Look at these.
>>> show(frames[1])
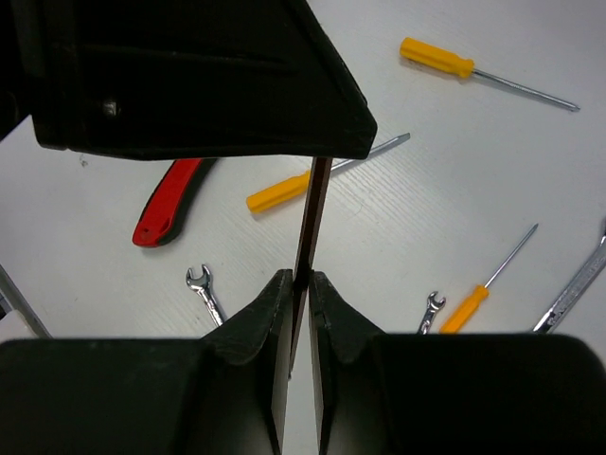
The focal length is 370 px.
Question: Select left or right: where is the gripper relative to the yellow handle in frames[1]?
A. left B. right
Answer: A

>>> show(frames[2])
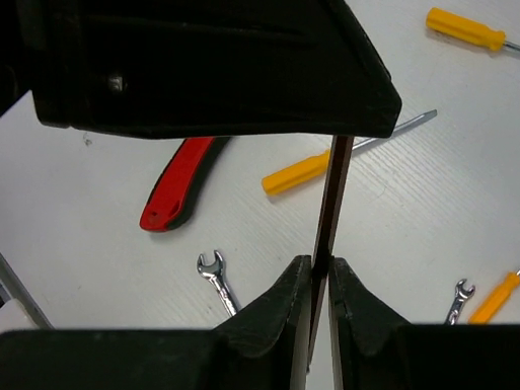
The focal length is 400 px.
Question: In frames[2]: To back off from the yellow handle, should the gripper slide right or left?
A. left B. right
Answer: A

